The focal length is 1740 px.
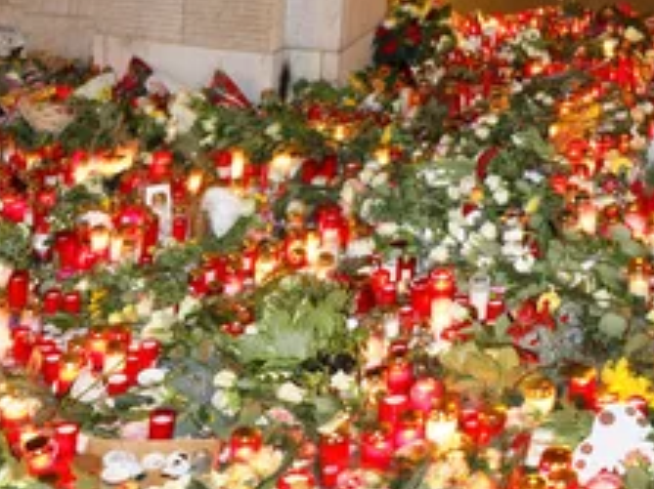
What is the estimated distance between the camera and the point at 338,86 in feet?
30.7

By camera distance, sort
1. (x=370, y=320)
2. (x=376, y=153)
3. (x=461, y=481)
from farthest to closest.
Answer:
1. (x=376, y=153)
2. (x=370, y=320)
3. (x=461, y=481)

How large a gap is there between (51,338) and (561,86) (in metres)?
3.91

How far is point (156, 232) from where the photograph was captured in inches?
286

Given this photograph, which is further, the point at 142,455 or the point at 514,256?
the point at 514,256

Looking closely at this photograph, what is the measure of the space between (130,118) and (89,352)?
3147 mm

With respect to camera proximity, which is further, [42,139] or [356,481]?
[42,139]

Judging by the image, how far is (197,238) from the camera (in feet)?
24.1

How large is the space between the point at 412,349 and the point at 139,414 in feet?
3.07

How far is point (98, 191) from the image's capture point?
25.4 ft

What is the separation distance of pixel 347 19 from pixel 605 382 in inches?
170

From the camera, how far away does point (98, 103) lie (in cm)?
917

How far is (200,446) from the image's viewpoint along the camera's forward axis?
17.6 ft

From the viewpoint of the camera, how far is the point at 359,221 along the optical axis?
7.16 m

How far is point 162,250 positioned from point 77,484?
6.91 ft

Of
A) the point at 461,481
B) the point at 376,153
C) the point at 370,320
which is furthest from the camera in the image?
the point at 376,153

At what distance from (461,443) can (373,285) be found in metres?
1.27

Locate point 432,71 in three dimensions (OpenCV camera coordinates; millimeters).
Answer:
(601, -990, 9976)

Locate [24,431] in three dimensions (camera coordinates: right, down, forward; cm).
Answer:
(-92, 57, 524)

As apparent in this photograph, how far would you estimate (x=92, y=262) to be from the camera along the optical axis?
696cm

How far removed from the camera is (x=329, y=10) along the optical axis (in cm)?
930

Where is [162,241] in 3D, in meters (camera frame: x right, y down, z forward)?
(-0.69, -0.01, 7.29)

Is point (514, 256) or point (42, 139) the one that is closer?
point (514, 256)
